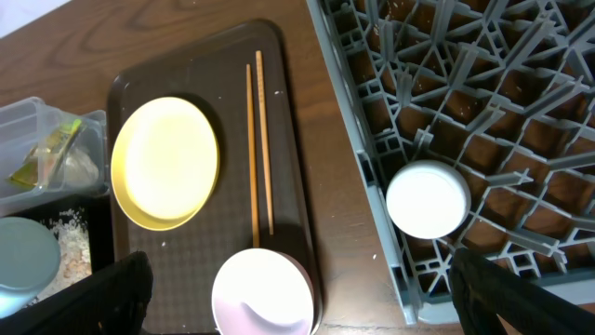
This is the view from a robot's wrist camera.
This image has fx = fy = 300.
what in-plane offset gets the end effector aligned with the white bowl at (x=263, y=293) in the wrist cam view
Measure in mm. Format: JSON Positive means right and up. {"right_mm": -39, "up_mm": -219}
How far is the small white cup at (x=429, y=194) from the end of the gripper fingers? Measure in mm. Format: JSON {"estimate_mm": 165}
From the camera, how far is the white bowl at (x=263, y=293)? Measure in mm. Format: JSON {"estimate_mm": 363}
